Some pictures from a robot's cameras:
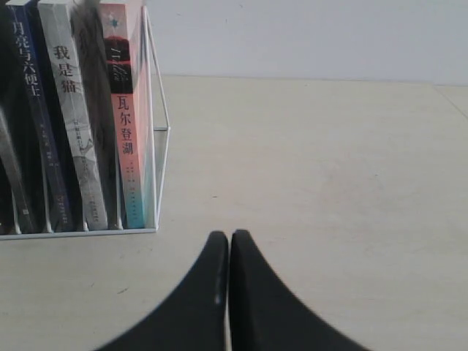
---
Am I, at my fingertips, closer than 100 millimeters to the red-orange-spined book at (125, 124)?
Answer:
No.
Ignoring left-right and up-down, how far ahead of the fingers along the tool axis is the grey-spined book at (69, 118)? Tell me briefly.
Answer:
169 millimeters forward.
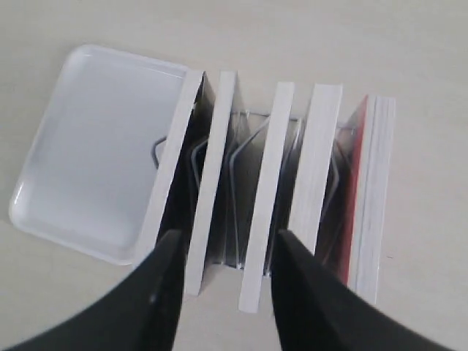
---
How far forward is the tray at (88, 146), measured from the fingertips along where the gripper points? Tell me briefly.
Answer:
About 348 millimeters.
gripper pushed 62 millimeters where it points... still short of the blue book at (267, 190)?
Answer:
Yes.
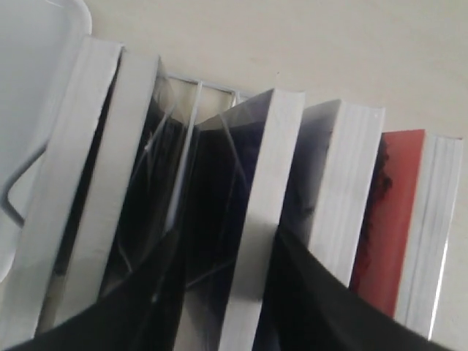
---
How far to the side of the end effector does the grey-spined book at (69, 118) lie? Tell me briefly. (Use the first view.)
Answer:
About 121 millimeters left, I think.
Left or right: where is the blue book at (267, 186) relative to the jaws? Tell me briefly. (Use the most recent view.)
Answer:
The answer is right.
